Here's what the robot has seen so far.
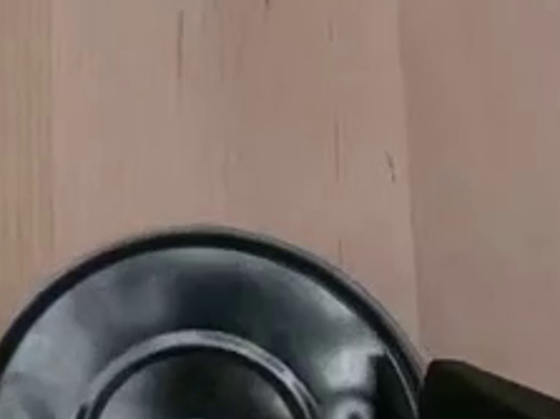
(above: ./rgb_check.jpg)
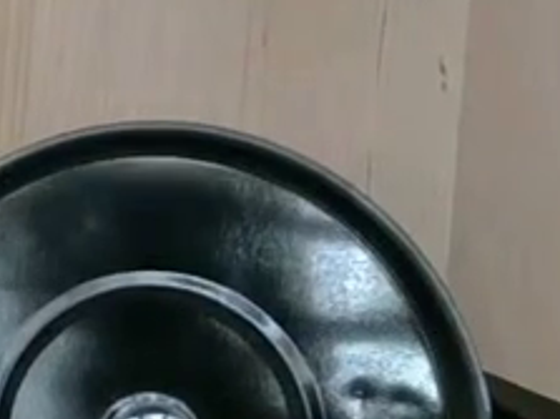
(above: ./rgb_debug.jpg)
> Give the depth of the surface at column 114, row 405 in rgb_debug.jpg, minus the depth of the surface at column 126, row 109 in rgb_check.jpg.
-13.6 cm
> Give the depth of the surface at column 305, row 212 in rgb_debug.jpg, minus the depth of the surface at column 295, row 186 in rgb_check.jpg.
-12.9 cm
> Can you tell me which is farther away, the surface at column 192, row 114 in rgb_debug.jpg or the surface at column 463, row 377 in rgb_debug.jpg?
the surface at column 192, row 114 in rgb_debug.jpg
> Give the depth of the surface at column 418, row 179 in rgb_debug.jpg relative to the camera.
18.5 cm
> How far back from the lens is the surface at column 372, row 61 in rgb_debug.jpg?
18.5 cm
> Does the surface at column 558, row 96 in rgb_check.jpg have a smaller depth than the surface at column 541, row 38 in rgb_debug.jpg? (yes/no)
no
